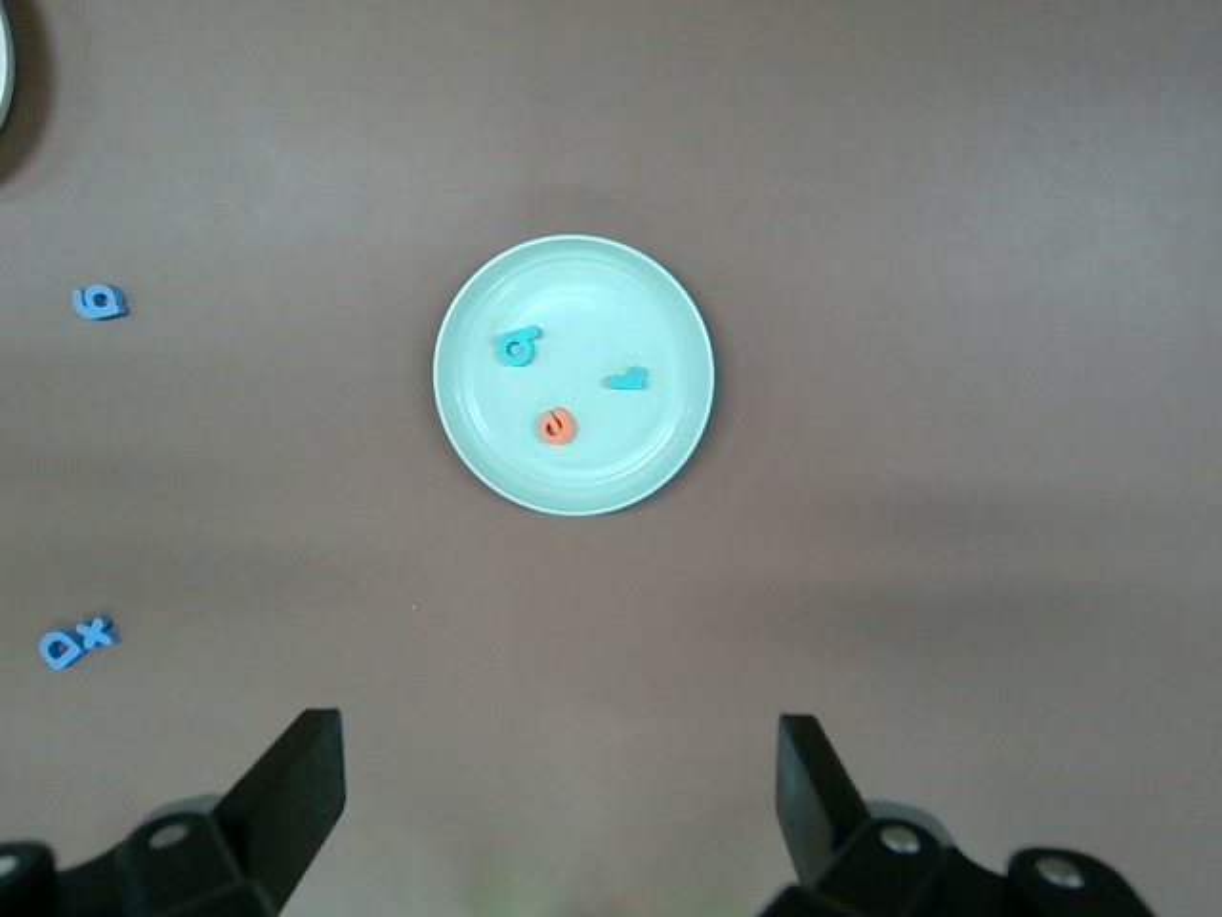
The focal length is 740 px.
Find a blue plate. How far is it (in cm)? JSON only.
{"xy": [621, 352], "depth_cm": 53.7}
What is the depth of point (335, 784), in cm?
14.8
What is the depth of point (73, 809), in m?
0.639
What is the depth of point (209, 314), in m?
0.551
